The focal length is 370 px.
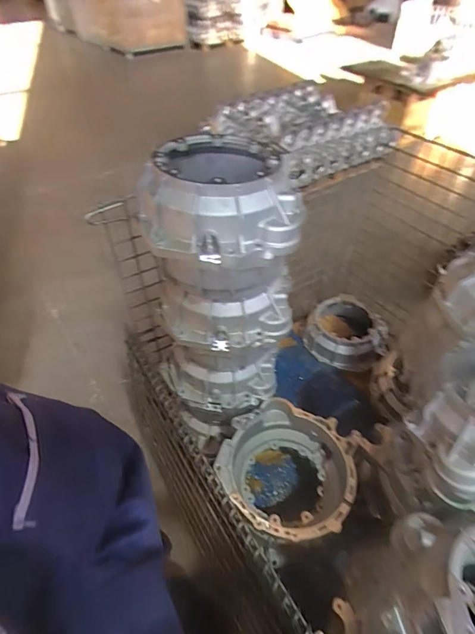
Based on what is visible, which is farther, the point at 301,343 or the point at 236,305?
the point at 301,343

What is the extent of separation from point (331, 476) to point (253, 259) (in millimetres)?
675

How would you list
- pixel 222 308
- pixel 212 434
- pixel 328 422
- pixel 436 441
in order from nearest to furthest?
pixel 436 441 < pixel 222 308 < pixel 328 422 < pixel 212 434

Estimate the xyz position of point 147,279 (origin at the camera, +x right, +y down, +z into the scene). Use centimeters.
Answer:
(-25.0, -10.5, 101.4)

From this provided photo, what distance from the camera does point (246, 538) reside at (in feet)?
2.282

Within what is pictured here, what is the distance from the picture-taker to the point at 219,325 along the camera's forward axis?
816 mm

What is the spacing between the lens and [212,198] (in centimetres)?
62.2

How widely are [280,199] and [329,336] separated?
2.755 feet

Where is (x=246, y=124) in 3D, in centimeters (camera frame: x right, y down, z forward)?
(5.9, -130.4, 248.4)

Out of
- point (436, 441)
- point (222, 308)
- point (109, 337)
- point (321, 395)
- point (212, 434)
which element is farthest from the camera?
point (109, 337)

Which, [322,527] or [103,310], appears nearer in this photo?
[322,527]

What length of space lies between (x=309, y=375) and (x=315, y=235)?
534 mm

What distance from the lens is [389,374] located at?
118.2 cm

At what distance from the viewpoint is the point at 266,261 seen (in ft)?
2.255

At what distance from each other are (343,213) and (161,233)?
85.1cm

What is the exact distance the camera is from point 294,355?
1501mm

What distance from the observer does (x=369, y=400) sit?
1243 millimetres

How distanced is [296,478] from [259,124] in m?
2.141

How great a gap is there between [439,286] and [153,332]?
2.678 ft

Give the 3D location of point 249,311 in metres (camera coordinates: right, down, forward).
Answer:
(0.027, -0.011, 0.817)

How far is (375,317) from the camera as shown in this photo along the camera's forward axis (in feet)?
5.062

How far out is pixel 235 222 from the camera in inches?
24.83
